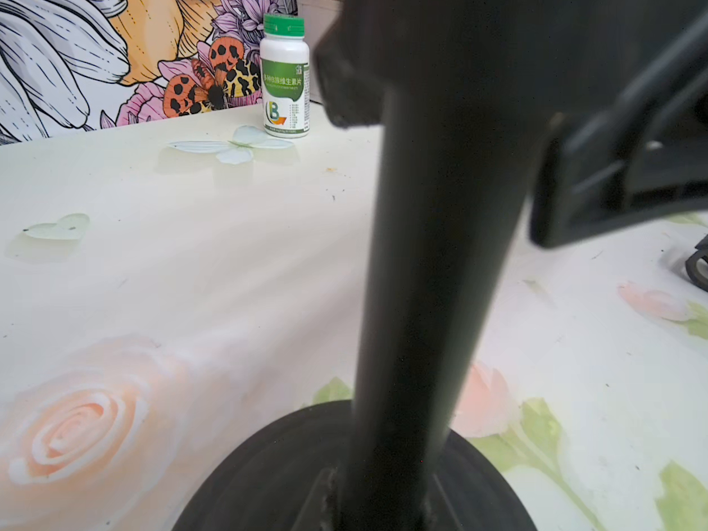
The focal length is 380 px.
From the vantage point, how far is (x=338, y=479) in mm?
95

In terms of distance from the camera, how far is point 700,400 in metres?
0.169

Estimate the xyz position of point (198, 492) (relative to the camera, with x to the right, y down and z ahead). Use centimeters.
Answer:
(-5.0, 6.9, 12.4)

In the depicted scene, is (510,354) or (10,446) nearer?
(10,446)

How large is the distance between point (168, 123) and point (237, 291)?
1.008ft

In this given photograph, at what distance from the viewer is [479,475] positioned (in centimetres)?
13.0

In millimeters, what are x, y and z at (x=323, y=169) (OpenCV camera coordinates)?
(-28, -86, 370)

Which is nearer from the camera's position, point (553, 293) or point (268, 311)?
point (268, 311)

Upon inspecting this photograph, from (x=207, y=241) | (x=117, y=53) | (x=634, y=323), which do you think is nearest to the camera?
(x=634, y=323)

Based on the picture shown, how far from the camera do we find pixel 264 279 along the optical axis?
227 mm

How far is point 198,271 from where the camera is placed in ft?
0.752

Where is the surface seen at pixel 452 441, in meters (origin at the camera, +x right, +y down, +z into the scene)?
(0.038, 0.064, 0.142)

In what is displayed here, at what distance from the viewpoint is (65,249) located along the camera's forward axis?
24.0 centimetres

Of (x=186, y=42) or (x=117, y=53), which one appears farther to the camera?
(x=186, y=42)

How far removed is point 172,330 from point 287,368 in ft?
0.203

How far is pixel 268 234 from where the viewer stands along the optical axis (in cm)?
26.9

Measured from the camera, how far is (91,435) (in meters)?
0.145

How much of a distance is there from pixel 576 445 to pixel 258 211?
0.244m

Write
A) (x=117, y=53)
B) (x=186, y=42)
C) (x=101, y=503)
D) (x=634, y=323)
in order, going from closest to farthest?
(x=101, y=503), (x=634, y=323), (x=117, y=53), (x=186, y=42)

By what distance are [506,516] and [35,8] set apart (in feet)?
1.689

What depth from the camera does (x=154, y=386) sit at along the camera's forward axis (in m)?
0.164

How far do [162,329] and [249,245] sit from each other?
0.082 metres

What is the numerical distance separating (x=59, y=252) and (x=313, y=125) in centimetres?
31.4
